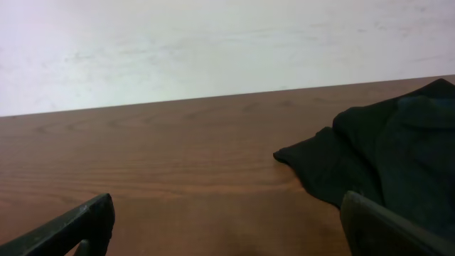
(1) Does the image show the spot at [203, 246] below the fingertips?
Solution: Yes.
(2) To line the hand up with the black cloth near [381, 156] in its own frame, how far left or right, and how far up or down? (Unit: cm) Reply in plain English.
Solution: Shift 20.5 cm to the right and 9.1 cm down.
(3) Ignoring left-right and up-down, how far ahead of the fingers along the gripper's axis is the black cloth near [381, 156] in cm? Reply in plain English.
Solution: Roughly 18.9 cm.
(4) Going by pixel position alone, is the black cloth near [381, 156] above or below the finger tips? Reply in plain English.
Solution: In the camera image, the black cloth near [381, 156] is above the finger tips.
